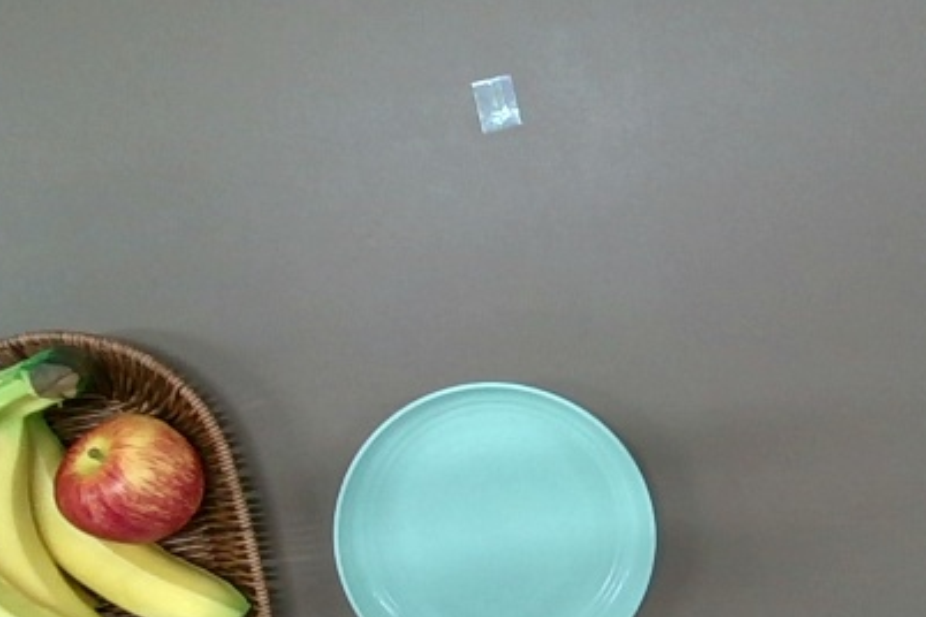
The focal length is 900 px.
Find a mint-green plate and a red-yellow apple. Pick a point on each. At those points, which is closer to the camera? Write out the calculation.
Mint-green plate: at (496, 528), depth: about 57.2 cm
Red-yellow apple: at (132, 482), depth: about 49.8 cm
Depths: 49.8 < 57.2
Closer: red-yellow apple
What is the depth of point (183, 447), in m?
0.524
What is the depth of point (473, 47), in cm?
52.4
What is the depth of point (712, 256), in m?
0.545
